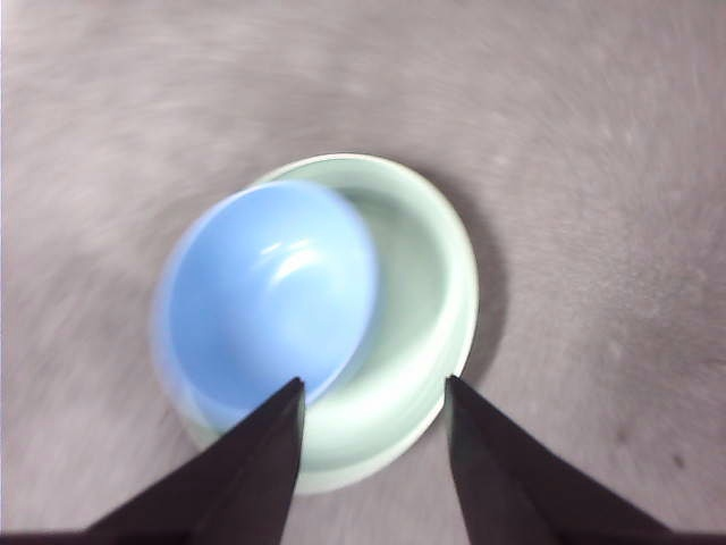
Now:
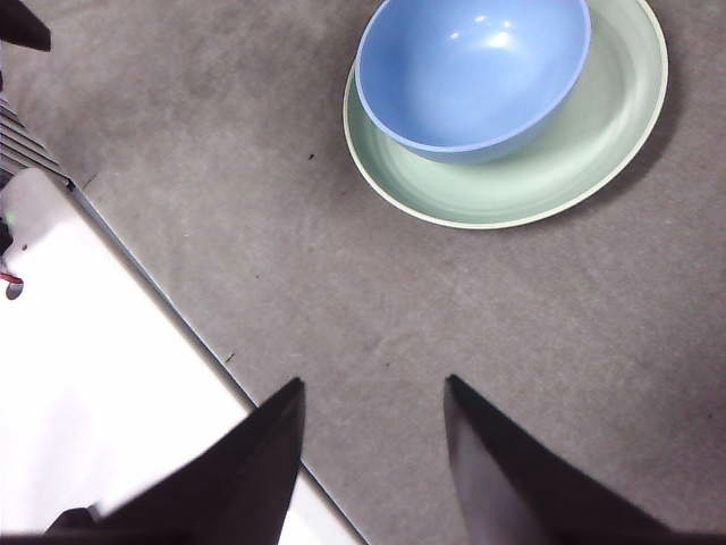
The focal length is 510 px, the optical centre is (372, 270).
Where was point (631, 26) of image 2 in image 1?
[425, 209]
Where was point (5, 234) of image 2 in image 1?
out of view
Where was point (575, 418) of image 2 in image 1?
out of view
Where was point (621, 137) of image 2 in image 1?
[451, 330]
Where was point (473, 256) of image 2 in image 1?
[348, 502]
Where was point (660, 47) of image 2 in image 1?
[454, 230]
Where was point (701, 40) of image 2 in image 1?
[502, 195]
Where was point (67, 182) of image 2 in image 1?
out of view
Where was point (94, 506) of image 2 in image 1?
out of view
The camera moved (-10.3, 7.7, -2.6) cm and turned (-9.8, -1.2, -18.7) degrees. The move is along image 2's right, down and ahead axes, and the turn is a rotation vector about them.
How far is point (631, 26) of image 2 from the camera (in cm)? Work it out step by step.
Same point in image 1: (425, 209)
Lens distortion: small
With the camera's turn undone = (425, 209) rotated by (9.8, 1.2, 18.7) degrees = (469, 142)
Shift in x = 469 - 631 = -162 px
Pixels from centre = 469 - 372 = 97 px
Depth = (focal length * move right - pixels from centre * move ahead) / shift = (510 * (-10.3) - 97 * (-2.6)) / (-162) = (-5253 - (-252.2)) / (-162) = -5000.8 / (-162) = 30.9 cm
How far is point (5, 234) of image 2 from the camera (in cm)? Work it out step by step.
Same point in image 1: out of view, so can't triangulate
Estimated depth ~ 44.9 cm
